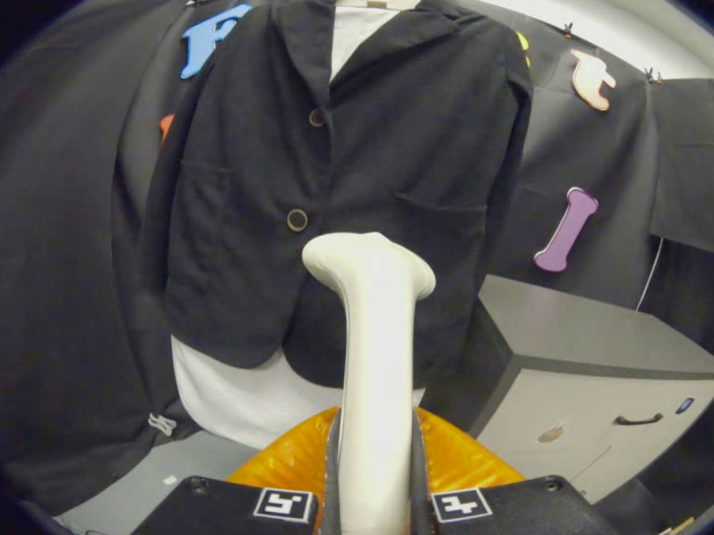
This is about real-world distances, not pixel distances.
The segment joining the point at (232,222) and the point at (291,464) has a length of twenty-nine centimetres.
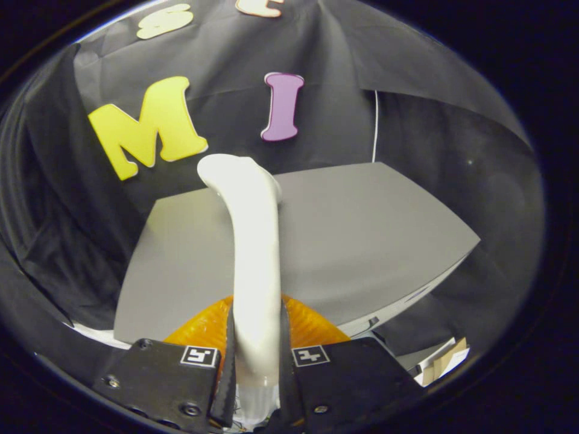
The segment joining the point at (312,102) and the point at (148,324) has a length of eighty centimetres.
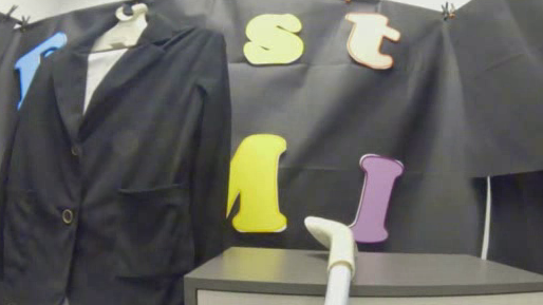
The segment joining the point at (491,259) and the point at (87,193) has a length of one hundred nine centimetres.
